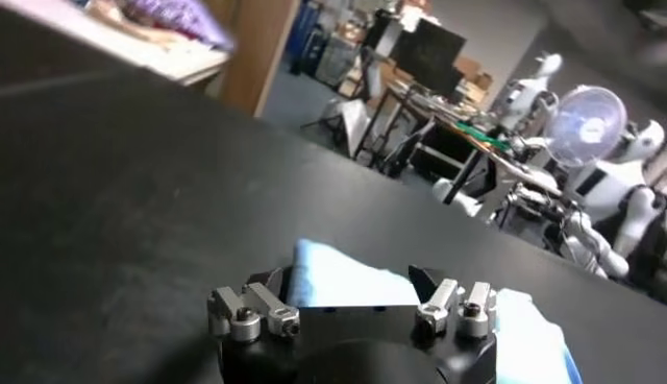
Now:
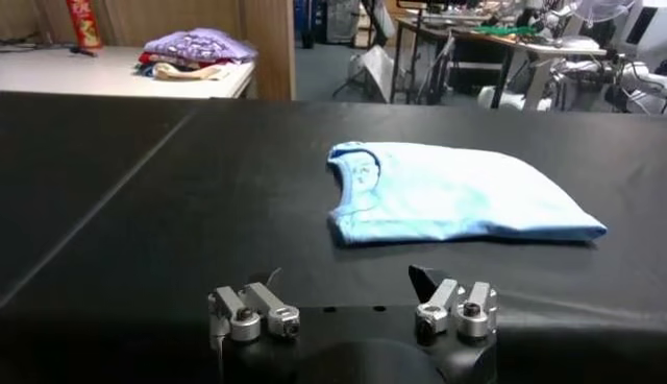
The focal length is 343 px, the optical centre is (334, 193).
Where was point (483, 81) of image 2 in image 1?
[441, 172]
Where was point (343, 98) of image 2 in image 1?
[311, 136]
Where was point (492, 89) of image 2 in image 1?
[449, 183]
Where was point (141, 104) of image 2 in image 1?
[30, 29]
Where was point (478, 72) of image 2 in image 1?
[440, 162]
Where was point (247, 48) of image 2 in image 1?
[226, 36]
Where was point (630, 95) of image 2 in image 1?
[566, 240]
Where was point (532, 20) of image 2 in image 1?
[501, 137]
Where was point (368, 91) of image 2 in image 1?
[336, 138]
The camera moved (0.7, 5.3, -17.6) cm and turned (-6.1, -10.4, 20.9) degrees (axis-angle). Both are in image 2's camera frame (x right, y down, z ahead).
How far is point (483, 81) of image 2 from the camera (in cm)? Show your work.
Same point in image 1: (441, 172)
Lens distortion: small
With the camera's turn undone = (441, 172) rotated by (6.1, 10.4, -20.9) degrees = (492, 80)
Shift in x = 492 - 483 = 9 px, too small to triangulate
Depth ≈ 385.7 cm
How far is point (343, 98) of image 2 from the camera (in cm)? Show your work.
Same point in image 1: (311, 136)
Lens distortion: small
With the camera's turn undone = (311, 136) rotated by (6.1, 10.4, -20.9) degrees = (346, 99)
Shift in x = 346 - 343 = 3 px, too small to triangulate
Depth ≈ 341.2 cm
